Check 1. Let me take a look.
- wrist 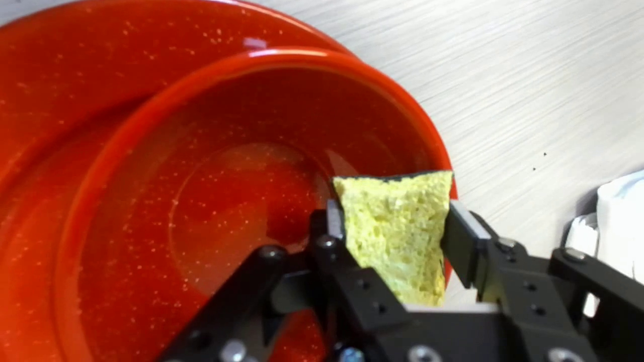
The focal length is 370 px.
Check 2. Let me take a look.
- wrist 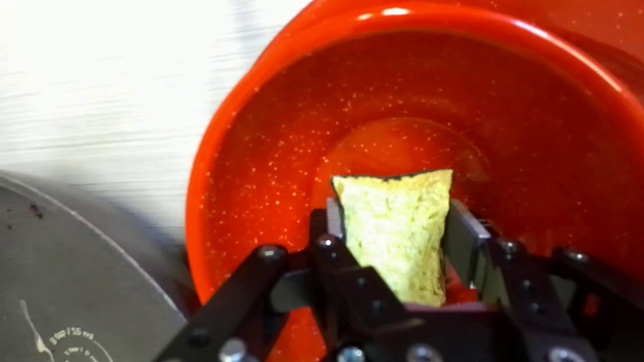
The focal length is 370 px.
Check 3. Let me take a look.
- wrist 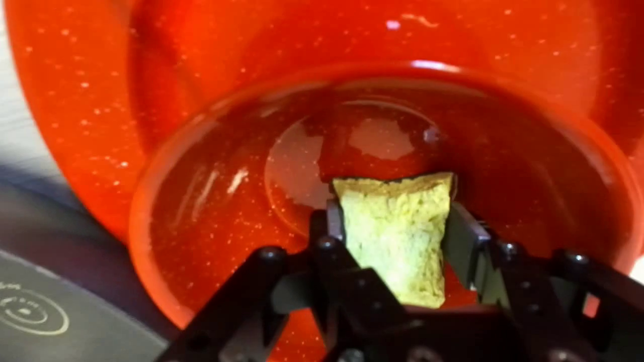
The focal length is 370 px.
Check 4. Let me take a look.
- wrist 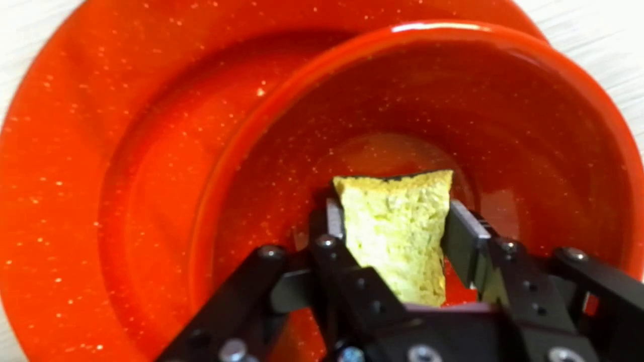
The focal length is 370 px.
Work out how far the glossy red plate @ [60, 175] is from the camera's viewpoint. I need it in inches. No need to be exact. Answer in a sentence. Looking through the camera, the glossy red plate @ [60, 175] is about 6 in away.
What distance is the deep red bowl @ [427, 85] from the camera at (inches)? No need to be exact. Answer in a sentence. The estimated depth of the deep red bowl @ [427, 85] from the camera is 5 in.
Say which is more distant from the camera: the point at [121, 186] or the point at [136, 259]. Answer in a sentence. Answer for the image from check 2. As for the point at [121, 186] and the point at [136, 259], the farther away is the point at [121, 186].
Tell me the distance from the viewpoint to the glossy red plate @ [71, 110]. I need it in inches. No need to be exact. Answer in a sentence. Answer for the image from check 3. The glossy red plate @ [71, 110] has a depth from the camera of 6 in.
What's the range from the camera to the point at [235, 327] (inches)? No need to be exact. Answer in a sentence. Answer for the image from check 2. The camera is separated from the point at [235, 327] by 3 in.
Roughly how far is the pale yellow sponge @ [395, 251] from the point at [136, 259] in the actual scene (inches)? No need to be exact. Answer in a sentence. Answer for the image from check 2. The direct distance between the pale yellow sponge @ [395, 251] and the point at [136, 259] works out to 5 in.
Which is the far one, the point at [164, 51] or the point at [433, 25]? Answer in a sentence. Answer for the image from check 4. Of the point at [164, 51] and the point at [433, 25], the one with the larger depth is the point at [164, 51].
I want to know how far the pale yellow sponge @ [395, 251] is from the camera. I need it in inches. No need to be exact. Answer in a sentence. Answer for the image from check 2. The range from the camera to the pale yellow sponge @ [395, 251] is 6 in.
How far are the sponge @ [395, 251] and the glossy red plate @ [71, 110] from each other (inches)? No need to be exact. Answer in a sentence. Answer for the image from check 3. The distance of the sponge @ [395, 251] from the glossy red plate @ [71, 110] is about 6 in.
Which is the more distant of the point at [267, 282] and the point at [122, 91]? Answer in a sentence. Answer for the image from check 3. Out of the point at [267, 282] and the point at [122, 91], the one further from the camera is the point at [122, 91].
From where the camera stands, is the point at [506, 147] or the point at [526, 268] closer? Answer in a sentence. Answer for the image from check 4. Between the point at [526, 268] and the point at [506, 147], the nearer to the camera turns out to be the point at [526, 268].
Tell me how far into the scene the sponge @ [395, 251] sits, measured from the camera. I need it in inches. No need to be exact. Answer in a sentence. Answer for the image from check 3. The sponge @ [395, 251] is at a depth of 6 in.
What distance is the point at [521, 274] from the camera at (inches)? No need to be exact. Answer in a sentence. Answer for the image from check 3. The point at [521, 274] appears at a camera distance of 4 in.
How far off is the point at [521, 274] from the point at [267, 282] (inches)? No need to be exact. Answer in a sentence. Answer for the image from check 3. The point at [521, 274] lies at a distance from the point at [267, 282] of about 3 in.
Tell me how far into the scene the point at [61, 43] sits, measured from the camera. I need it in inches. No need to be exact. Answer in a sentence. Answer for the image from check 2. The point at [61, 43] appears at a camera distance of 8 in.
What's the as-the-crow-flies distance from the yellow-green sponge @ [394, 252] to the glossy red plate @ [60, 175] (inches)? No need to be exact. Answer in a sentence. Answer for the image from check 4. From the yellow-green sponge @ [394, 252] to the glossy red plate @ [60, 175] it is 5 in.
